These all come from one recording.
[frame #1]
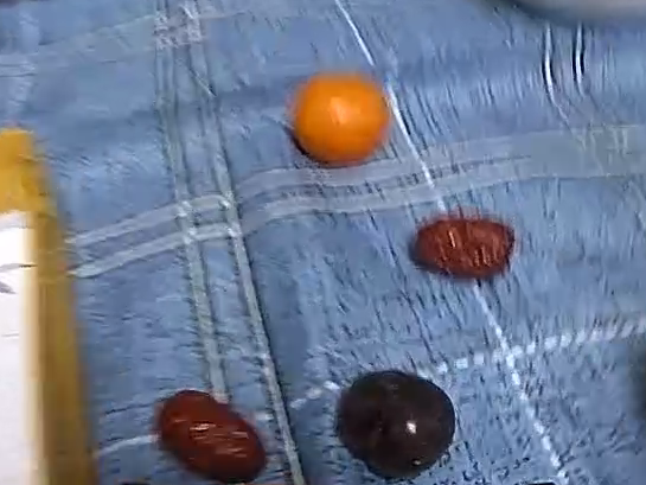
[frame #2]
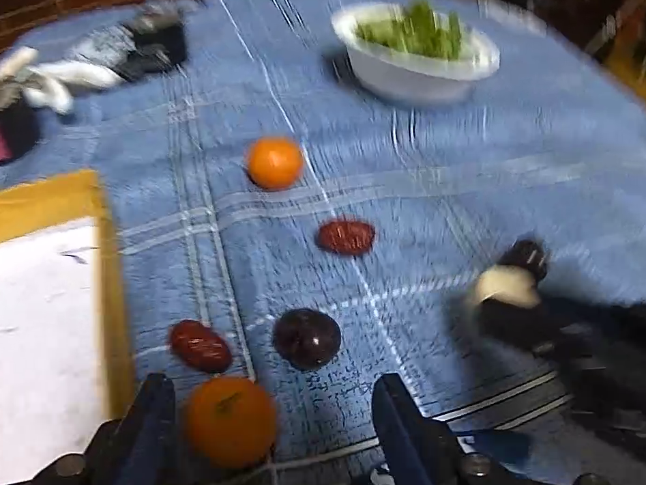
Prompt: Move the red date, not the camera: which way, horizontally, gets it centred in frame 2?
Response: right

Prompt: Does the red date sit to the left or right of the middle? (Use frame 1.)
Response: left

